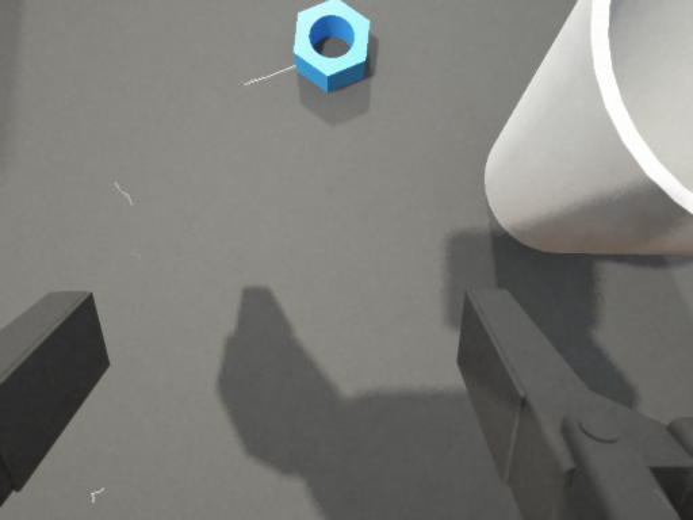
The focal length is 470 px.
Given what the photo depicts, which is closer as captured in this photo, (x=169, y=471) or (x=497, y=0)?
(x=169, y=471)

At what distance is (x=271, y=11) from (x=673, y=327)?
194mm

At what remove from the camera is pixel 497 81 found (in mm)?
185

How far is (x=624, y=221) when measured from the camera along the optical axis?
0.338ft

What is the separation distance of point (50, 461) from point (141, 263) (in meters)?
0.075

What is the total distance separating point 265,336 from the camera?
0.172m

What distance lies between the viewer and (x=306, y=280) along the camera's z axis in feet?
0.572

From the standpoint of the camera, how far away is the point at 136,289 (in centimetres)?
17.2

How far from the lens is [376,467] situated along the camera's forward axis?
0.169 metres

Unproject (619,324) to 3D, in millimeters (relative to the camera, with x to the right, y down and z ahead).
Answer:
(102, 24, 177)

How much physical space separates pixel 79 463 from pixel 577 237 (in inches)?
7.04

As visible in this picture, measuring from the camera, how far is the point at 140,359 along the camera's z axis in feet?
0.557

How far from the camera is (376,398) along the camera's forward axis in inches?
6.73

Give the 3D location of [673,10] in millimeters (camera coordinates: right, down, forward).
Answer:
(87, -66, 126)
